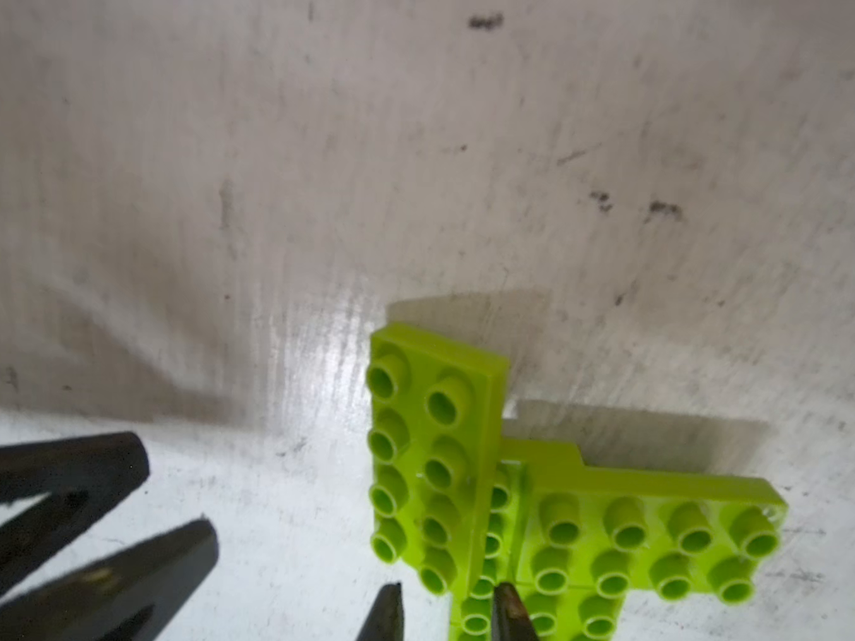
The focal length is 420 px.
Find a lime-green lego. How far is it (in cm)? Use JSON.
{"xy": [437, 385], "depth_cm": 8.8}
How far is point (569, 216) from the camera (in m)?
0.097
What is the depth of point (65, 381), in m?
0.112
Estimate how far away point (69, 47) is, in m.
0.083
